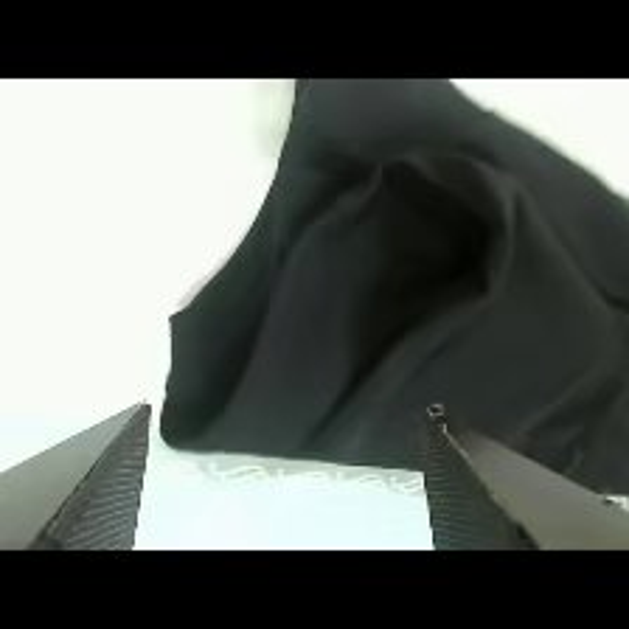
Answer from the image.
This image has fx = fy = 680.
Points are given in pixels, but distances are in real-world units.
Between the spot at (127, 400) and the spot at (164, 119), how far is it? Approximately 11.1 centimeters
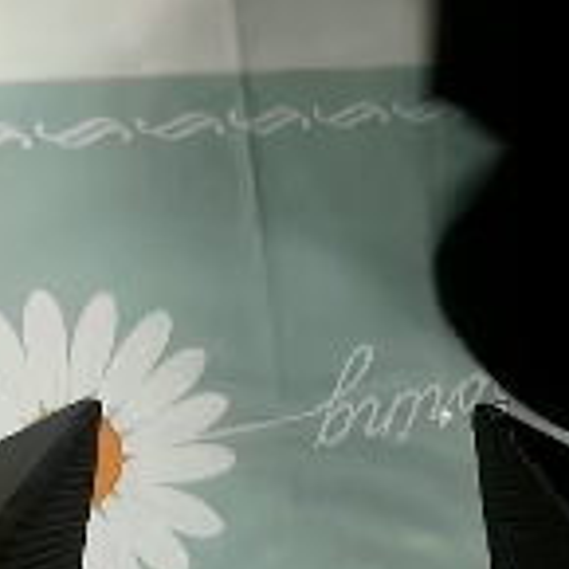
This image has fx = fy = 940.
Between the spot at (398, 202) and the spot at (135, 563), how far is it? Approximately 17.2 centimeters
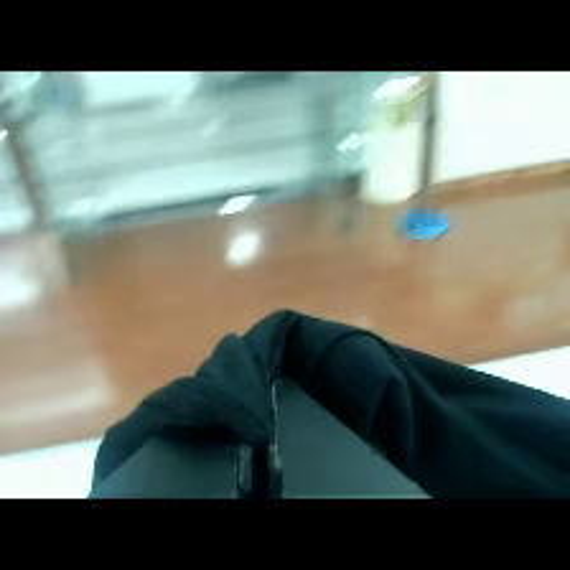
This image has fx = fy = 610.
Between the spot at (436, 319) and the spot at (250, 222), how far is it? Approximately 54.4 centimeters
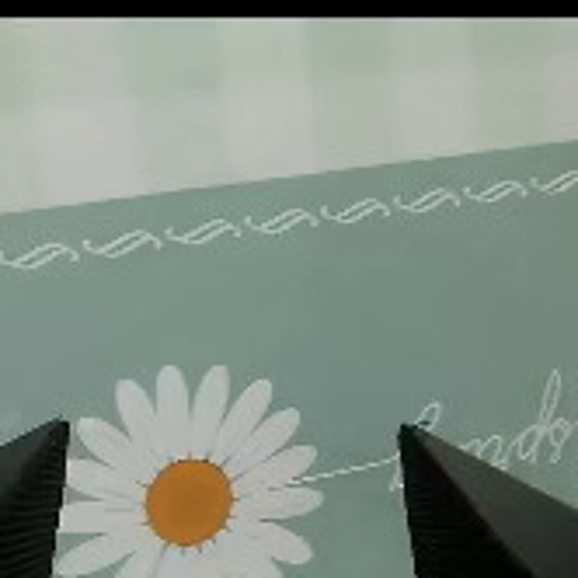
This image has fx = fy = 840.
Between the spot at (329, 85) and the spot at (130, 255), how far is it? Approximately 11.5 centimeters
